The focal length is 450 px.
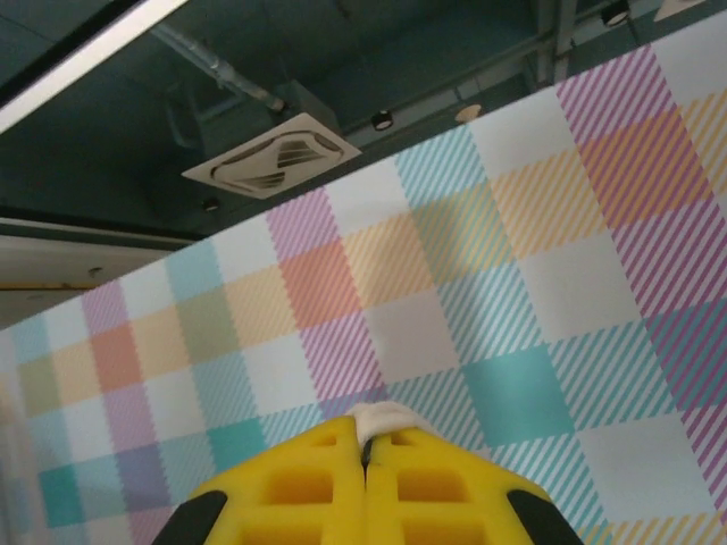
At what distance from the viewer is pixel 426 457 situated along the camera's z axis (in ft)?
0.239

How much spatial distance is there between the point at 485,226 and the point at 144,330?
0.480m

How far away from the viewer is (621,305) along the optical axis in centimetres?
41.3

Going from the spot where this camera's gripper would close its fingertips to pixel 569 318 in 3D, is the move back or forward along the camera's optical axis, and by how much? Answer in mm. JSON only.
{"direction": "forward", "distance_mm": 337}

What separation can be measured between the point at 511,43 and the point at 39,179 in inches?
124.01

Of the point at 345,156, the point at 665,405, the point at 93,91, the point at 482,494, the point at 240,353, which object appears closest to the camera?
the point at 482,494

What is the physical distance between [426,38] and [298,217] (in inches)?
117.52

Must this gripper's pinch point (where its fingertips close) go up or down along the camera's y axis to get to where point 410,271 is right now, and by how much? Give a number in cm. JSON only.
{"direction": "up", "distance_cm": 3.7}

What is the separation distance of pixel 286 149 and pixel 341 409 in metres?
2.551

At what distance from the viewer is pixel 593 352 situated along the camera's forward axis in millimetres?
421

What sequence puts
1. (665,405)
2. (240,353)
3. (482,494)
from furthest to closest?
1. (240,353)
2. (665,405)
3. (482,494)

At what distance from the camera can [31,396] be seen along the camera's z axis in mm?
711

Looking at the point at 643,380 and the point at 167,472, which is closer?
the point at 643,380

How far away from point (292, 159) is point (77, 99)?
1.275 meters

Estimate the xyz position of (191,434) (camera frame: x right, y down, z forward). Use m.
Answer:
(-0.223, 0.214, 0.593)

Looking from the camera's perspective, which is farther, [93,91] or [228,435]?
[93,91]

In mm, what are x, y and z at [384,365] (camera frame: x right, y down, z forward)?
(29, 101, 497)

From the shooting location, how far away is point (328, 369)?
0.522m

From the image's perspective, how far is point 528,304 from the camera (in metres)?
0.443

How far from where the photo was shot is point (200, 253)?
592mm

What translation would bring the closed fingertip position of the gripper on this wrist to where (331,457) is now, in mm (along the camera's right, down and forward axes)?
(-6, -5, -19)

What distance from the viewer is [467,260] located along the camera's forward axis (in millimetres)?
465

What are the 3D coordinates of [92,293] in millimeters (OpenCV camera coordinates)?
(-398, 29, 665)

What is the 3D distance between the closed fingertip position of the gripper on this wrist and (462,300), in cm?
38.9

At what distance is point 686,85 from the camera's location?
1.300ft

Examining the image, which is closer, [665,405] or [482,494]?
[482,494]

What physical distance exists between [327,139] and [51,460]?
2.499 meters
